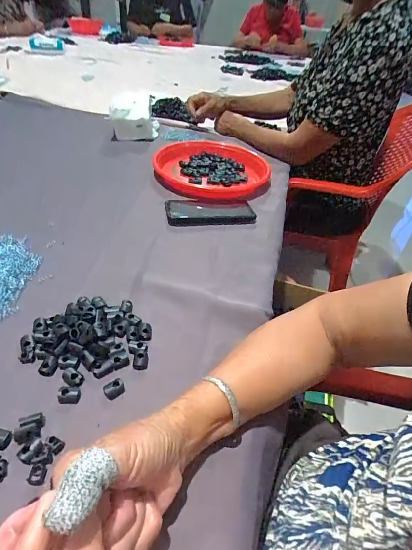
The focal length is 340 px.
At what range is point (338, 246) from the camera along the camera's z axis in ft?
3.39

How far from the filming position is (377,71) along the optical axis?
2.174 feet

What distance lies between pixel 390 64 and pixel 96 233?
3.225 feet

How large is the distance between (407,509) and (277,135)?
81.2cm

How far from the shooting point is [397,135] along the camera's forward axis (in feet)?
3.28

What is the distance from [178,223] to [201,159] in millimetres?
275

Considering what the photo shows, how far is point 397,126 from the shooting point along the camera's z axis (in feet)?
3.25

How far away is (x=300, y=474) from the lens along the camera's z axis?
1.102 ft

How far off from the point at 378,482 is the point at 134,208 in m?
1.02

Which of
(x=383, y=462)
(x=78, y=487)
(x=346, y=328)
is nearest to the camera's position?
(x=78, y=487)

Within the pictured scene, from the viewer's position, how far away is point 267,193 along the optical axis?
726 mm

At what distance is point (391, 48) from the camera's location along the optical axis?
64.1 cm

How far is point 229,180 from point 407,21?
44.6 centimetres

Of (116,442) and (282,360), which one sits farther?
(282,360)

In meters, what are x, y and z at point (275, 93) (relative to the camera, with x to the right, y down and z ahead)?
(0.200, -0.519, 0.966)

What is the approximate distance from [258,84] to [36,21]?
153.3 cm

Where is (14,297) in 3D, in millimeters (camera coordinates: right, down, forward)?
(-248, 28, 435)

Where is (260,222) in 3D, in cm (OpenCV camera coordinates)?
(10.0, -9.8, 62.5)

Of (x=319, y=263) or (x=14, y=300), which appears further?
(x=319, y=263)

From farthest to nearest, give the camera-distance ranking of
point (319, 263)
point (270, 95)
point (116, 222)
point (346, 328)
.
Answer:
point (319, 263) → point (116, 222) → point (270, 95) → point (346, 328)

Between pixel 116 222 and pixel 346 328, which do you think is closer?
pixel 346 328

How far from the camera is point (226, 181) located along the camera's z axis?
0.72 meters

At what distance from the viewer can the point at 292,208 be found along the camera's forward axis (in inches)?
35.03
